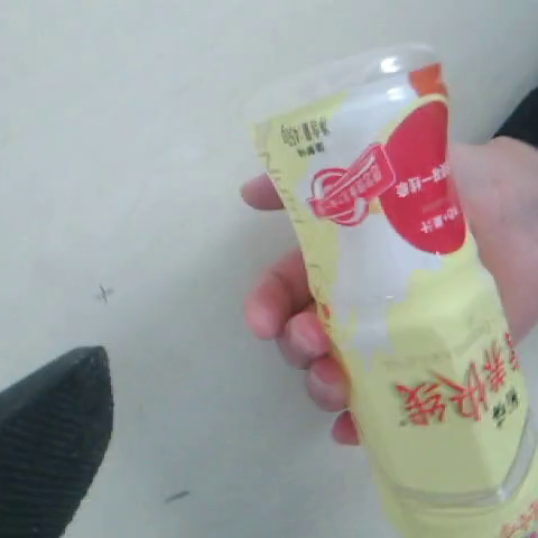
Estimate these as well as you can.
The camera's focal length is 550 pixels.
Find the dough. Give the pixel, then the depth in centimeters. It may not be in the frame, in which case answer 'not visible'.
not visible
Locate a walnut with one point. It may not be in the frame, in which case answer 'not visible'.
not visible
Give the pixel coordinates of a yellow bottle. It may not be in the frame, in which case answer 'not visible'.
(445, 382)
